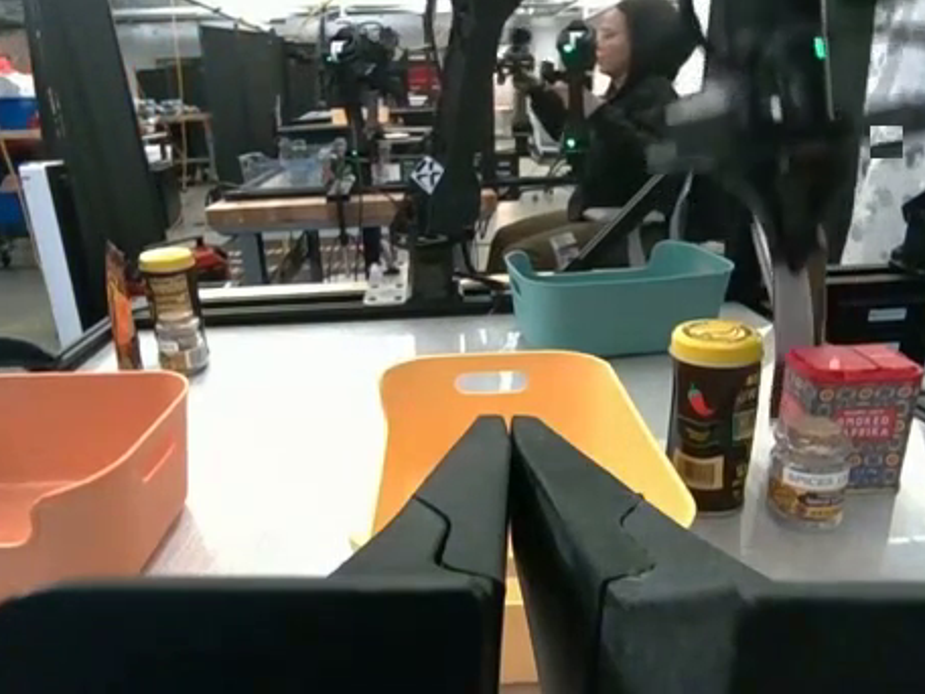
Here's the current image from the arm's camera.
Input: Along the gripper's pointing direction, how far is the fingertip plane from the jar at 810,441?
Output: 22.3cm
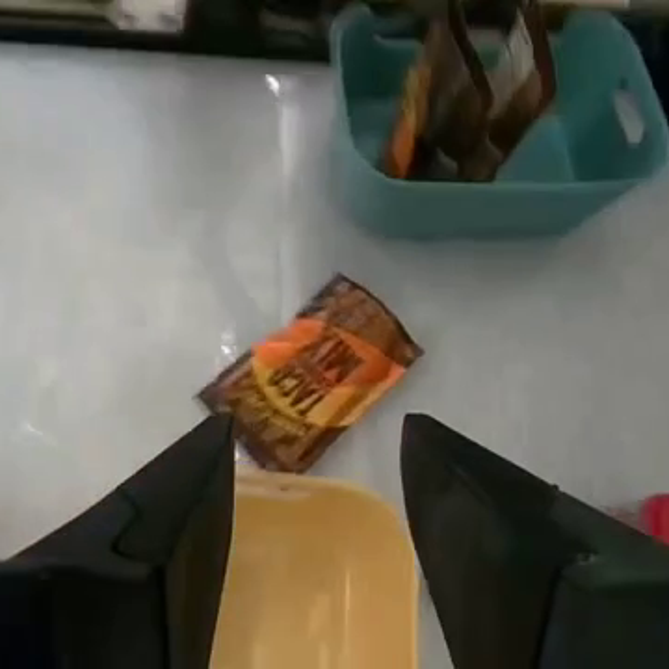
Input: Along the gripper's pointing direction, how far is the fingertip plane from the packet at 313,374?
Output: 24.1cm
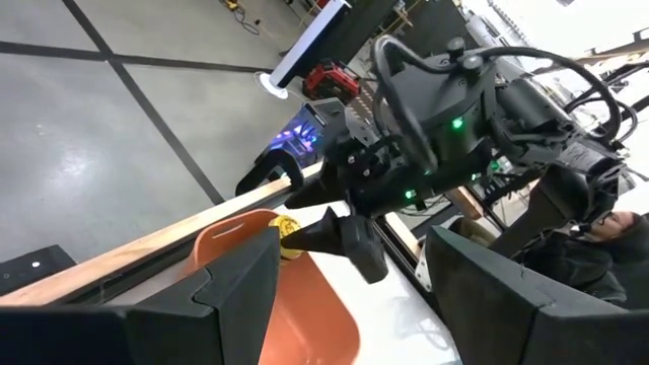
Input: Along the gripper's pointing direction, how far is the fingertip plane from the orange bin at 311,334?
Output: 23.0cm
